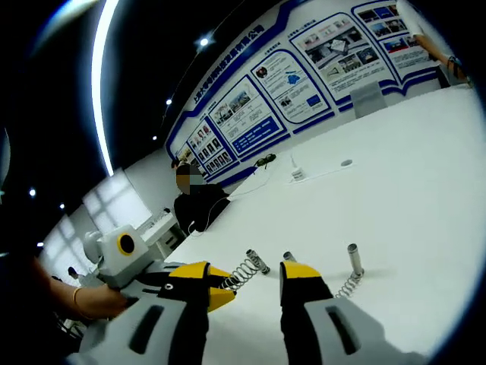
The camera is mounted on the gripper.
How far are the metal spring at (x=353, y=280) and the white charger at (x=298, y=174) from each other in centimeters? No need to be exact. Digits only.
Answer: 41
